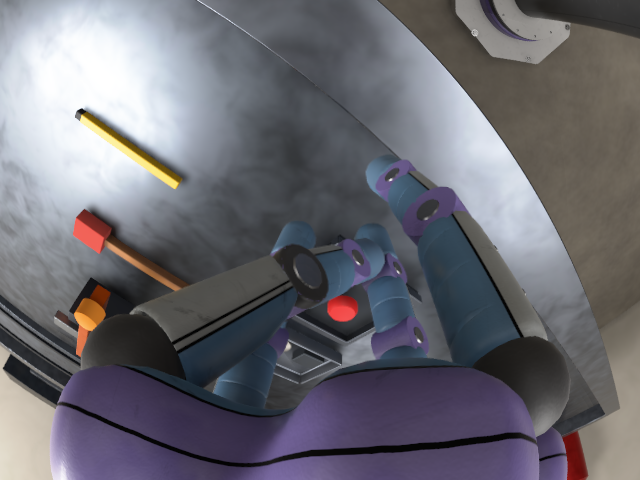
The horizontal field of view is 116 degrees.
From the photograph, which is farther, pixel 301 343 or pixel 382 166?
pixel 301 343

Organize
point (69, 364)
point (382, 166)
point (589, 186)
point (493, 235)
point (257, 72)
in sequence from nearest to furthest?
point (382, 166), point (257, 72), point (493, 235), point (69, 364), point (589, 186)

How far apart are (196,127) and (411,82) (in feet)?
0.84

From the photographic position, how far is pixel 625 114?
3.055 feet

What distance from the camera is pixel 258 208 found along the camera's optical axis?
42.4cm

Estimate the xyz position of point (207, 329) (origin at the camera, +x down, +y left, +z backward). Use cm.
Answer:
(1.9, 2.4, -6.3)

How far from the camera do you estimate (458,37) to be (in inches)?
35.74

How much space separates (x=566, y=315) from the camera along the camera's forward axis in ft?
1.38

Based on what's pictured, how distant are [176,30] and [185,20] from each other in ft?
0.05

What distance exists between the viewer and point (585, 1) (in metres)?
0.39

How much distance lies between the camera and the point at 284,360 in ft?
2.23

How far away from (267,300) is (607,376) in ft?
3.71

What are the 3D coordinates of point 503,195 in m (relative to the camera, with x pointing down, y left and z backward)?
(-0.047, -0.194, -0.293)

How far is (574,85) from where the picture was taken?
0.92m

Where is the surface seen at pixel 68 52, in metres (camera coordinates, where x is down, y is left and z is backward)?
(-0.250, 0.335, -0.273)

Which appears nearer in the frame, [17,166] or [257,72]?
[257,72]

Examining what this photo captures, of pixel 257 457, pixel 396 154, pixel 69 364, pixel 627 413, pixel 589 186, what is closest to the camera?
pixel 257 457

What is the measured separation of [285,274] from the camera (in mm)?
93

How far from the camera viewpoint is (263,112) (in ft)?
1.11

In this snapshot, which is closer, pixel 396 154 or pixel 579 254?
pixel 396 154

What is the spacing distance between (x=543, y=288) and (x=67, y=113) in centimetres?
74.2

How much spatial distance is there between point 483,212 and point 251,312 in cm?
30.7

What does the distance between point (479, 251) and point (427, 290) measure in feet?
1.53
